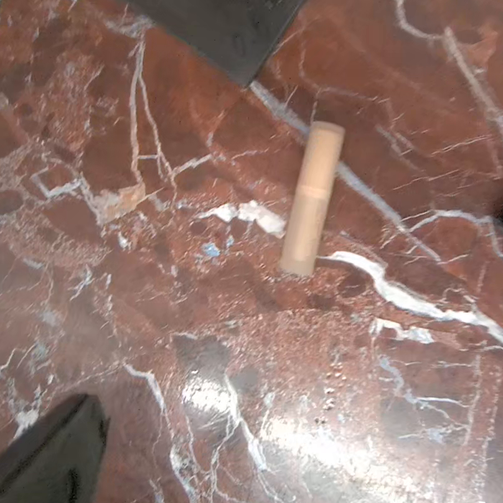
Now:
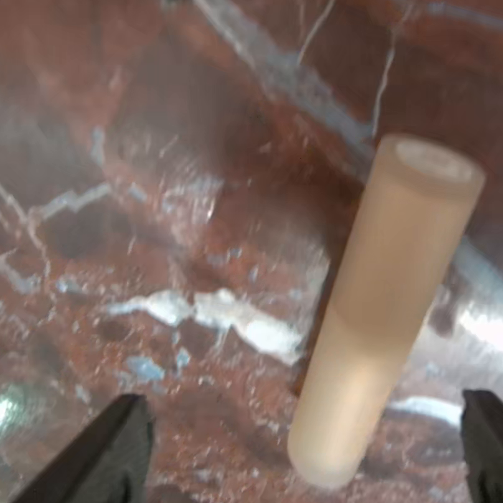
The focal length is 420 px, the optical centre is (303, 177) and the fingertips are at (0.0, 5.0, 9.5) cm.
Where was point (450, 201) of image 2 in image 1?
[334, 133]
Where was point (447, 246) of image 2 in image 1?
[335, 151]
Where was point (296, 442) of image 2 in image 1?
[283, 256]
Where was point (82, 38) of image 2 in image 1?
[212, 101]
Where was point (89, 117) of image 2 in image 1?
[207, 128]
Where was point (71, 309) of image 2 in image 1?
[181, 218]
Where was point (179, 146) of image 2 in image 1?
[241, 138]
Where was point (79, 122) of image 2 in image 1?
[203, 131]
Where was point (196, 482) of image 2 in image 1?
[226, 330]
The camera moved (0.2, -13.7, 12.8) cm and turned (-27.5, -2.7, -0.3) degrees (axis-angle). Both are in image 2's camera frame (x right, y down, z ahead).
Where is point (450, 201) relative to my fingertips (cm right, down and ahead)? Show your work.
Match in image 1: (334, 133)
Lens distortion: small
Corrected for the turn = (334, 133) rotated by (27.5, 2.7, 0.3) degrees = (363, -101)
Parallax in y = -101 - 201 = -302 px
Pixels from centre = -101 - 177 = -278 px
Depth = (focal length * move down - pixels from centre * move ahead) / parallax = (420 * (-13.7) - (-278) * 12.8) / (-302) = (-5754 - (-3558.4)) / (-302) = -2195.6 / (-302) = 7.3 cm
Right of the camera = (x - centre x) * depth / focal length = (450 - 303) * 7.3 / 420 = 2.6 cm
Down from the camera = (y - centre y) * depth / focal length = (201 - 177) * 7.3 / 420 = 0.4 cm
From the fingertips = (right, down, depth) - fingertips = (2.6, 0.4, 7.3) - (0.0, 5.0, 9.5) = (2.6, -4.6, -2.2) cm
Is that point where the fingertips would close? no
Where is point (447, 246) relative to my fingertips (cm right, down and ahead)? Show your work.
Match in image 1: (335, 151)
Lens distortion: small
Corrected for the turn = (335, 151) rotated by (27.5, 2.7, 0.3) degrees = (363, -76)
Parallax in y = -76 - 246 = -322 px
Pixels from centre = -76 - 177 = -253 px
Depth = (focal length * move down - pixels from centre * move ahead) / parallax = (420 * (-13.7) - (-253) * 12.8) / (-322) = (-5754 - (-3238.4)) / (-322) = -2515.6 / (-322) = 7.8 cm
Right of the camera = (x - centre x) * depth / focal length = (447 - 303) * 7.8 / 420 = 2.7 cm
Down from the camera = (y - centre y) * depth / focal length = (246 - 177) * 7.8 / 420 = 1.3 cm
From the fingertips = (right, down, depth) - fingertips = (2.7, 1.3, 7.8) - (0.0, 5.0, 9.5) = (2.7, -3.7, -1.7) cm
Is that point where the fingertips would close? no
